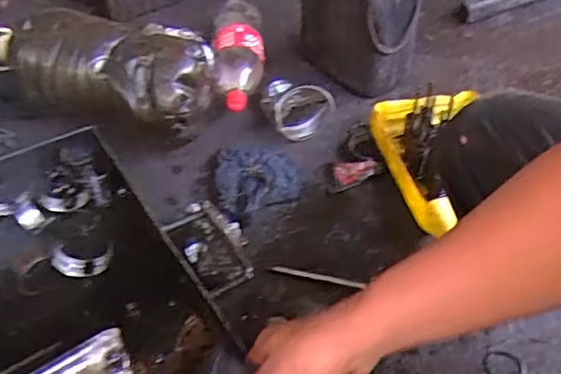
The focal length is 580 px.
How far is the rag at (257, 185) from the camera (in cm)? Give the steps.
Opposite edges: (213, 181), (301, 181)
Physical size: about 13.2 cm
Size in pixels = 301 - 213 = 88 px
Depth = focal length * physical size / size in pixels = 580 * 13.2 / 88 = 87.0 cm
